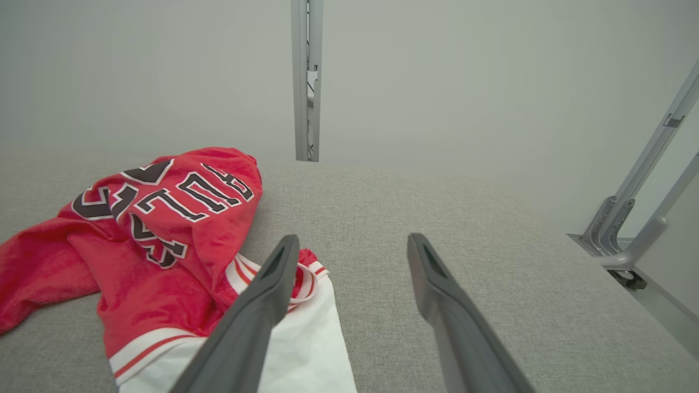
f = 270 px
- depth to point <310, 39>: 647 millimeters
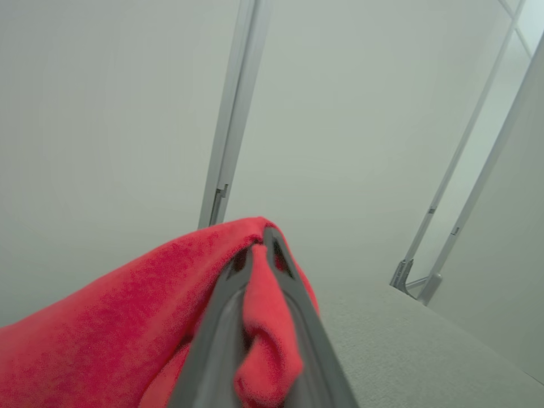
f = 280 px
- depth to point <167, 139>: 553 millimeters
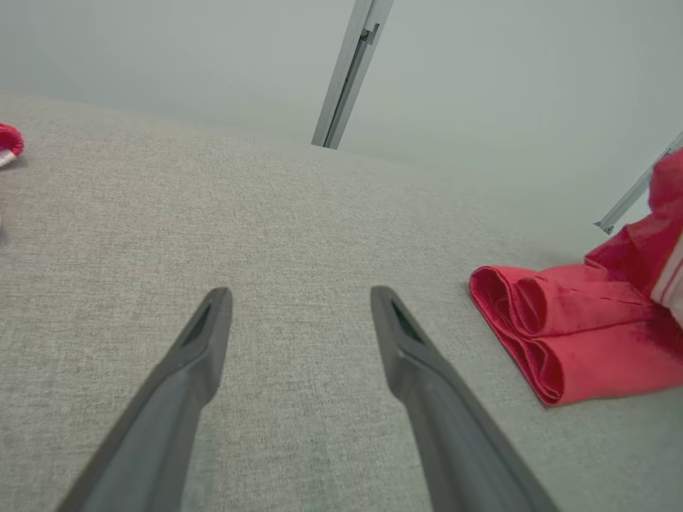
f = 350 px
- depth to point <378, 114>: 778 millimeters
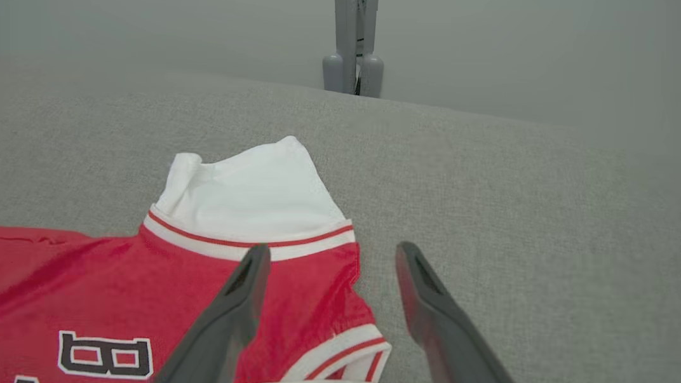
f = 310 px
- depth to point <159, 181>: 267 millimeters
